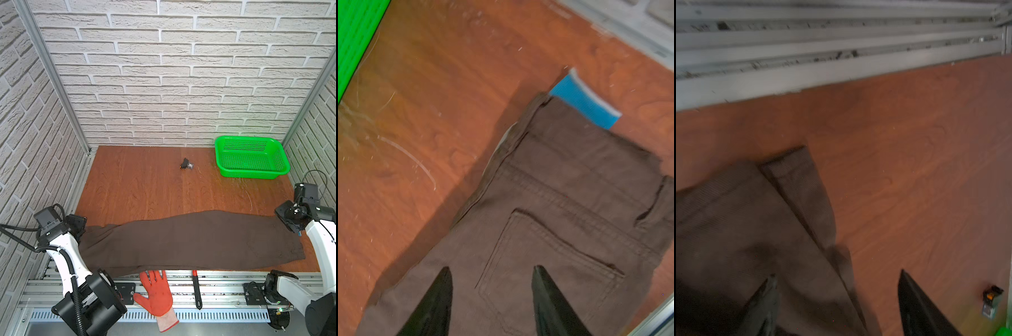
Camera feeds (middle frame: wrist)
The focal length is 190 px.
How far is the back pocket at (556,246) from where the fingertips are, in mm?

It measures 128 mm.

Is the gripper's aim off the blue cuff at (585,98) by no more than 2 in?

Nope.

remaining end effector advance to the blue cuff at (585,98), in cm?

Estimated 15.6 cm.

